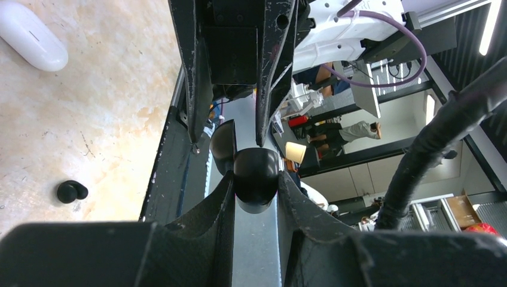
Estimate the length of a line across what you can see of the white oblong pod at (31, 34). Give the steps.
True size ~ 3.8 cm
Opposite edges: (16, 51), (43, 22)
Size in the image = sqrt((43 - 16)**2 + (51 - 22)**2) = 40 px
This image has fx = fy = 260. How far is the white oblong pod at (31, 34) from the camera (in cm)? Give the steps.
Depth = focal length * true size / size in the image = 260 * 3.8 / 40 = 24.7 cm
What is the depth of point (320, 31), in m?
0.341
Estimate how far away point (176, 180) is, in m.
0.408
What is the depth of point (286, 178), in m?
0.130
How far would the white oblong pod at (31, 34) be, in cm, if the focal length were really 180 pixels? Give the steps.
Depth = focal length * true size / size in the image = 180 * 3.8 / 40 = 17.1 cm
